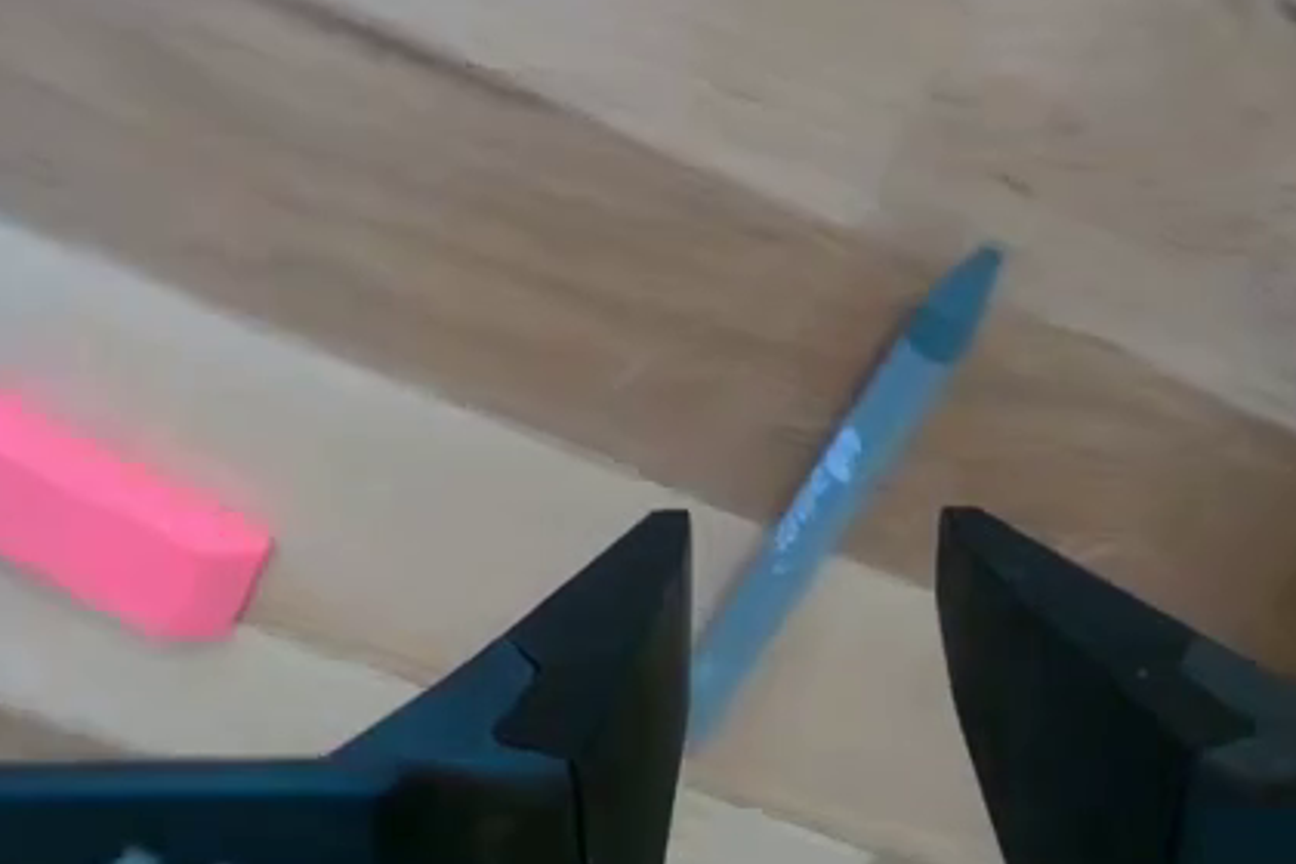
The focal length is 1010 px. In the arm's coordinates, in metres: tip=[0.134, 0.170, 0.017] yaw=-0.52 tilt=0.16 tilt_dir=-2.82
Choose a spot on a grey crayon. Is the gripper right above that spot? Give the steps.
Grey crayon: pixel (843, 476)
Going straight down, the gripper lands at: (835, 423)
Error right in the image ≈ 0.001 m
Error up in the image ≈ -0.008 m
Image right, in the arm's axes = (cos(yaw), sin(yaw)) = (cos(-0.52), sin(-0.52)) = (0.868, -0.497)
Image up, in the arm's axes = (-sin(yaw), cos(yaw)) = (0.497, 0.868)
Move = error right · image right + error up · image up = 0.001 · (0.868, -0.497) + (-0.008) · (0.497, 0.868) = (-0.003, -0.007) m
New position = tip + move = (0.134, 0.170) + (-0.003, -0.007) = (0.131, 0.163) m
Distance to move = √((-0.003)² + (-0.007)²) = 0.008 m
Lined up (within 0.02 m)? 0.008 < 0.02, so yes
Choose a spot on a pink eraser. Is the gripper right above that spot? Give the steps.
Pink eraser: pixel (75, 507)
Going straight down, the gripper lands at: (835, 423)
Error right in the image ≈ -0.107 m
Error up in the image ≈ -0.015 m
Image right, in the arm's axes = (cos(yaw), sin(yaw)) = (cos(-0.52), sin(-0.52)) = (0.868, -0.497)
Image up, in the arm's axes = (-sin(yaw), cos(yaw)) = (0.497, 0.868)
Move = error right · image right + error up · image up = -0.107 · (0.868, -0.497) + (-0.015) · (0.497, 0.868) = (-0.100, 0.040) m
New position = tip + move = (0.134, 0.170) + (-0.100, 0.040) = (0.034, 0.210) m
Distance to move = √((-0.100)² + 0.040²) = 0.108 m
Lined up (within 0.02 m)? 0.108 ≥ 0.02, so no
